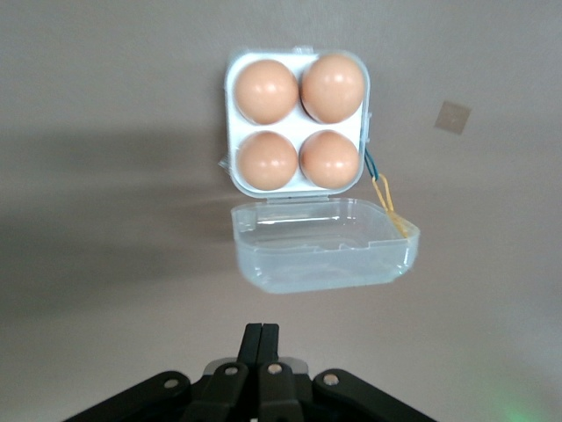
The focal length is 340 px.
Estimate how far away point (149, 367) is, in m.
0.335
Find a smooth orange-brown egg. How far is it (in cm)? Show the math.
Location: (328, 154)
Edge pixels: (304, 143), (354, 176)
Size in the image = sqrt((354 - 304)**2 + (176 - 143)**2) = 60 px
Physical size ~ 4.3 cm
Distance = focal length * physical size / size in the image = 340 * 4.3 / 60 = 24.4 cm
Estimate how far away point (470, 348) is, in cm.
41.5
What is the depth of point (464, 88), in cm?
28.9
